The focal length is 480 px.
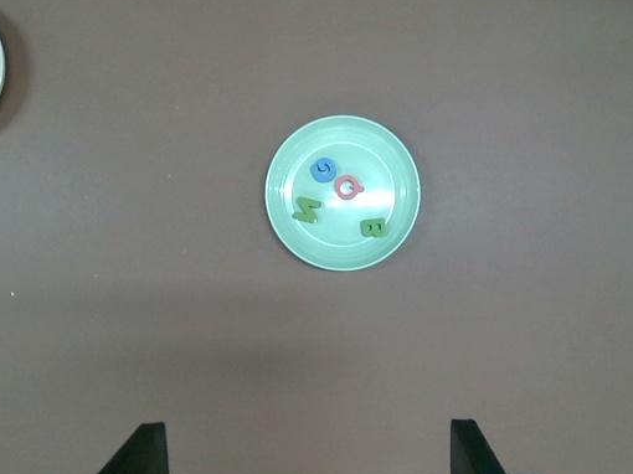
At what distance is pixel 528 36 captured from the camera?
627mm

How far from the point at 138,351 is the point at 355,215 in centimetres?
34.4

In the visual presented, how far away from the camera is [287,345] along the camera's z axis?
2.103 feet

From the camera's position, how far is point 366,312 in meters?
0.636

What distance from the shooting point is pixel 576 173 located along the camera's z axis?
0.622m

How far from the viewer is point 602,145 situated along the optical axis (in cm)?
62.1

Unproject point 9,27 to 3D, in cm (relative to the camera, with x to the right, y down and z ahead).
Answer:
(-40.6, -27.7, 66.3)

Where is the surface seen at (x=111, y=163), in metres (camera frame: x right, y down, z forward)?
(-0.273, -0.098, 0.655)

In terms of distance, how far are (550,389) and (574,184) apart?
27.7 centimetres

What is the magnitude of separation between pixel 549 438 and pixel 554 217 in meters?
0.298

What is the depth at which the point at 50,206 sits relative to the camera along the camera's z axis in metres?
0.659

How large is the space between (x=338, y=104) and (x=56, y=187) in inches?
15.45

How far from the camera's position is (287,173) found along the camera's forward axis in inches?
24.90

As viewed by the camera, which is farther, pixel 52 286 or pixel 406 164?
pixel 52 286

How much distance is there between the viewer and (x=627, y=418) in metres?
0.616

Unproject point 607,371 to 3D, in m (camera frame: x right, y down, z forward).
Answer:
(0.392, 0.181, 0.618)

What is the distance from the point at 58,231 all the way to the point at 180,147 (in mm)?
200

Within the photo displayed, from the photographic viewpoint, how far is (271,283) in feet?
2.110

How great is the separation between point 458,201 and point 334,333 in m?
0.241
